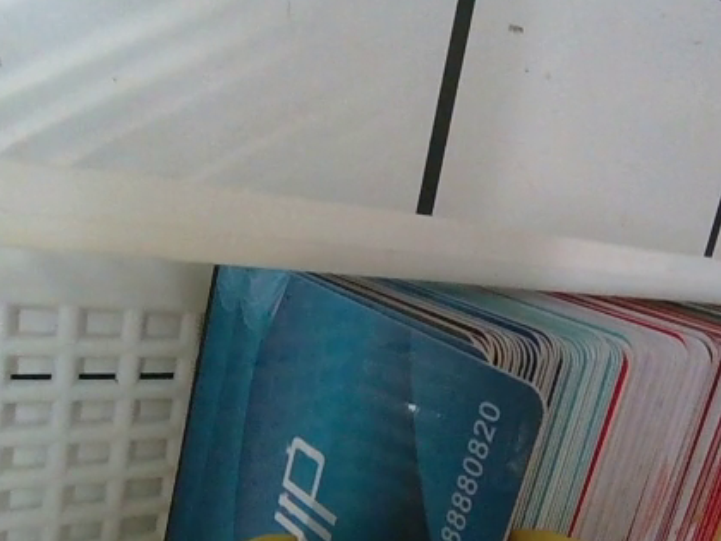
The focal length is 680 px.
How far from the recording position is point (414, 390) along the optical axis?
77mm

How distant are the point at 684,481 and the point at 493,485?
2.08 inches

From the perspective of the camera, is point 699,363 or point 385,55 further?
point 385,55

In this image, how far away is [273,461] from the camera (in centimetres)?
9.4

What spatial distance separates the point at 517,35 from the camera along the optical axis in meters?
0.138

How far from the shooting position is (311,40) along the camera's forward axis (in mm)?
117

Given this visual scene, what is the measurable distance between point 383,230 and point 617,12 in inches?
3.86

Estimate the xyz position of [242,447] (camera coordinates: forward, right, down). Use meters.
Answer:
(0.100, -0.017, 0.026)

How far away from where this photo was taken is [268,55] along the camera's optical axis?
114mm

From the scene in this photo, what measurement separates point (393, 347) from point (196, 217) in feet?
0.086

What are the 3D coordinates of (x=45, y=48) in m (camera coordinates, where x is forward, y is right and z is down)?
(0.099, -0.044, -0.031)

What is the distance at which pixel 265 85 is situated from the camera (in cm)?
11.5

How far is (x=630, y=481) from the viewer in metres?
0.097

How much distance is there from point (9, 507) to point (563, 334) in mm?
90

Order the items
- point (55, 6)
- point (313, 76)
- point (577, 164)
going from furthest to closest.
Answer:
point (577, 164) → point (313, 76) → point (55, 6)

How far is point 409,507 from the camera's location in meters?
0.076

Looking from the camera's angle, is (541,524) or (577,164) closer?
(541,524)

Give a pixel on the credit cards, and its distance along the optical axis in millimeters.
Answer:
(356, 449), 82 millimeters
